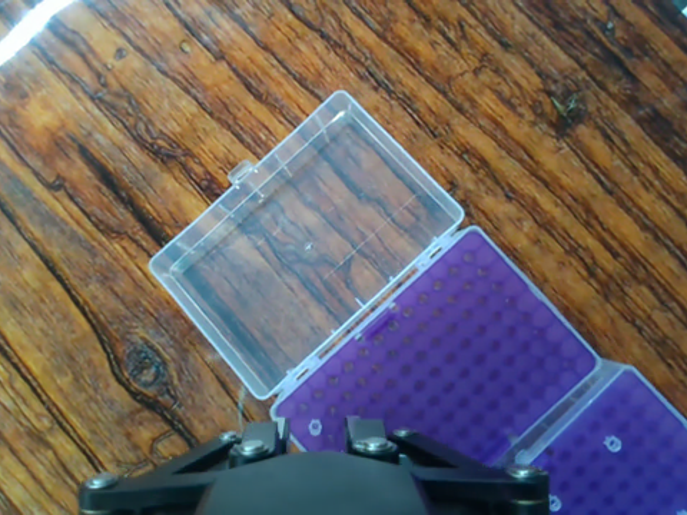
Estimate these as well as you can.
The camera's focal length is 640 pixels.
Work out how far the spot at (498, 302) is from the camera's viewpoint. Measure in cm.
about 28.3 centimeters

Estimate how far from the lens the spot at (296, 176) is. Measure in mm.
about 325 millimeters

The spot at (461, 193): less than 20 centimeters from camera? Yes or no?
no

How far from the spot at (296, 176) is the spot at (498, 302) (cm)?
about 11.7 centimeters

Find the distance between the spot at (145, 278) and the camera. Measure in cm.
about 32.4 centimeters

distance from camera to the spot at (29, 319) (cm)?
about 32.3 centimeters

